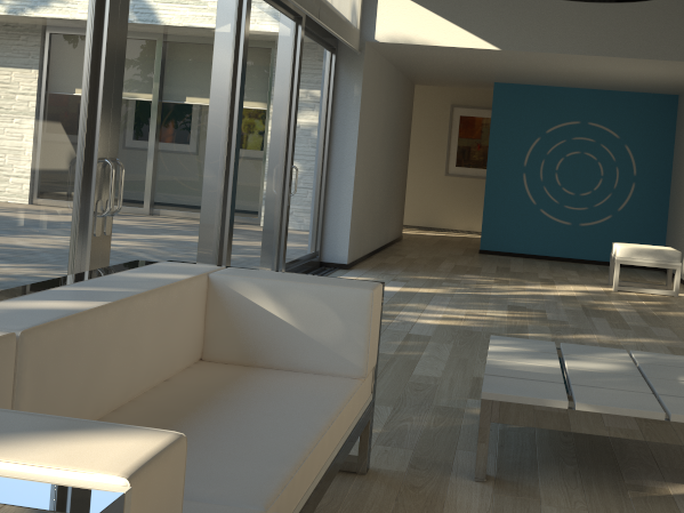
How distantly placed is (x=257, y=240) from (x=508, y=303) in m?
2.31

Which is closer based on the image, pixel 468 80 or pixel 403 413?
pixel 403 413

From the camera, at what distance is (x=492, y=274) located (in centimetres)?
1044

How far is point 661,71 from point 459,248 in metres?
4.29

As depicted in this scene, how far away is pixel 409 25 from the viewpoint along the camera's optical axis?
9.47 metres

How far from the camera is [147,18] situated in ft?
14.5

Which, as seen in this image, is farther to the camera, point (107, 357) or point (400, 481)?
point (400, 481)

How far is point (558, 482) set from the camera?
139 inches

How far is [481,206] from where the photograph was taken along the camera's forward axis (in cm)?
1671

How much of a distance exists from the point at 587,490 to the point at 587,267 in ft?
29.5

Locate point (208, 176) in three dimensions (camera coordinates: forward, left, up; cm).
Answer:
(553, 73, 44)

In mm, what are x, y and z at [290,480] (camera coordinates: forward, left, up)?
(2179, 108, -470)

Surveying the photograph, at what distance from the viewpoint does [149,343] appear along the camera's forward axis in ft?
9.06

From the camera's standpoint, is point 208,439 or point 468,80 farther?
point 468,80

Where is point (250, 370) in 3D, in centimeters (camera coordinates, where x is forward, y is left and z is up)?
(318, 28, -35)

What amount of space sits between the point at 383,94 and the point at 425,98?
18.9 feet

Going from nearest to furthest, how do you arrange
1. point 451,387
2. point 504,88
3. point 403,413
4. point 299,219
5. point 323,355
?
point 323,355
point 403,413
point 451,387
point 299,219
point 504,88

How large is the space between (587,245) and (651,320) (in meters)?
4.88

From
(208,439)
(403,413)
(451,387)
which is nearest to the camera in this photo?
(208,439)

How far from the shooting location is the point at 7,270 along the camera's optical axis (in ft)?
11.3

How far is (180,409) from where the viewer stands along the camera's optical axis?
2.65 m

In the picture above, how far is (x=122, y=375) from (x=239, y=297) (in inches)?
27.0

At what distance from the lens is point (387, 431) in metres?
4.03
